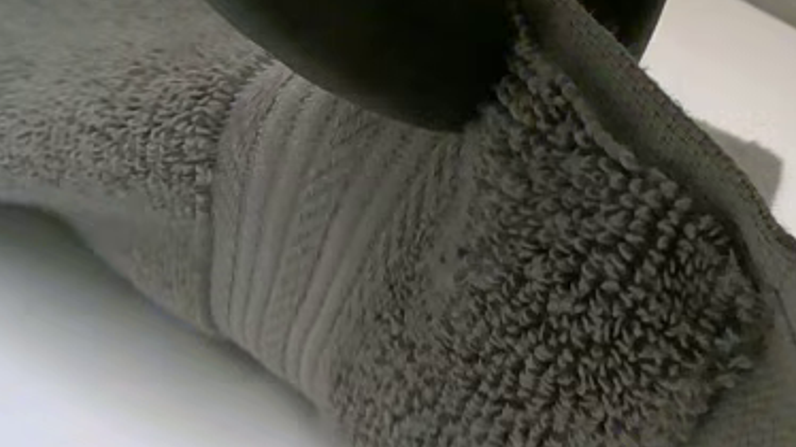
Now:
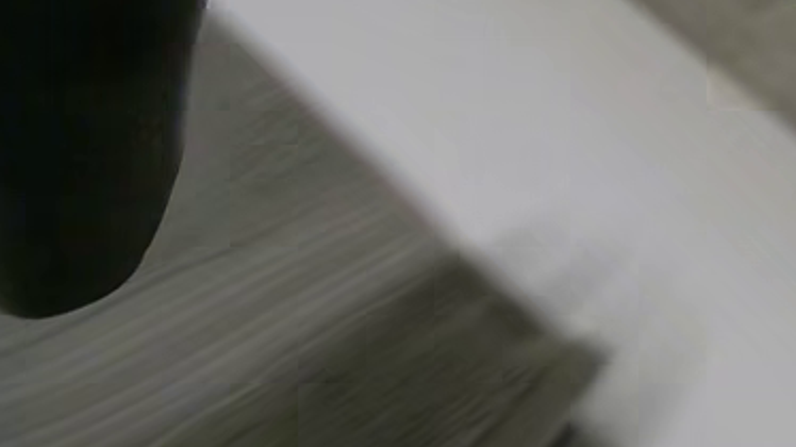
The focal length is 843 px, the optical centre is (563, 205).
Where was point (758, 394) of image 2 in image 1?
out of view
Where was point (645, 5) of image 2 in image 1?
out of view
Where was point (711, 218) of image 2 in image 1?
out of view
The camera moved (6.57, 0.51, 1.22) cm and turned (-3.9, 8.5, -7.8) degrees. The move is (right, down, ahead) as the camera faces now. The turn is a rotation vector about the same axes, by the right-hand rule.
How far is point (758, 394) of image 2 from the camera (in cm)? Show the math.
In image 1: out of view, so can't triangulate
Depth ≈ 40.4 cm
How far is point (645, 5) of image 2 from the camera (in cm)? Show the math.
In image 1: out of view, so can't triangulate
Depth ≈ 67.2 cm
